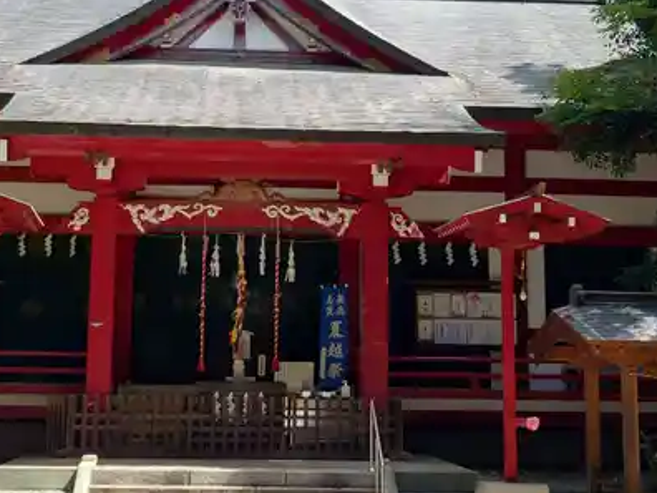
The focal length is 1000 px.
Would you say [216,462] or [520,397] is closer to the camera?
[216,462]

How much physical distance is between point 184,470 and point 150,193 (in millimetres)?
4270

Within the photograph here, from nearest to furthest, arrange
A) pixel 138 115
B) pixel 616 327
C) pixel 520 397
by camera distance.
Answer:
pixel 616 327
pixel 138 115
pixel 520 397

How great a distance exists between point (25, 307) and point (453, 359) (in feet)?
19.5

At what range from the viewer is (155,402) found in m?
11.2

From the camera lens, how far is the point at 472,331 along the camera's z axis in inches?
557

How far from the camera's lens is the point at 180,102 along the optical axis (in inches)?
471

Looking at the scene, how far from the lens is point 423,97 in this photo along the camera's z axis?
12.9m

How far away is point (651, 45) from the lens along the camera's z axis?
12.3m

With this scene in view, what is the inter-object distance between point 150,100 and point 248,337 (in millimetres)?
4125

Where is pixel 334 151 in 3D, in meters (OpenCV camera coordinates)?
(0.07, -1.11, 11.71)

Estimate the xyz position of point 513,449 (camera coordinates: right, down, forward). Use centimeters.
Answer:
(183, 200, 1000)

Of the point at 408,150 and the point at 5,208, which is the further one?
the point at 408,150

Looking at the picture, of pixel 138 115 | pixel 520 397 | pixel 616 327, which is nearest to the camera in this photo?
pixel 616 327

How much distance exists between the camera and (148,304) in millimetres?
14609

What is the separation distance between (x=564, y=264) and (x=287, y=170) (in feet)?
14.9

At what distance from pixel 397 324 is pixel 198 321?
2925 mm

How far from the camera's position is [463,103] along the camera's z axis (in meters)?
13.3

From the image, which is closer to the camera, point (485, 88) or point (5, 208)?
point (5, 208)

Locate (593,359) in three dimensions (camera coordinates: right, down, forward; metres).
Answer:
(2.63, 1.12, 10.04)

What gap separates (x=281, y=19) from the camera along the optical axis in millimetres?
13903

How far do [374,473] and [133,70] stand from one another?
6.35m

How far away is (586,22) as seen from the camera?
18899 millimetres
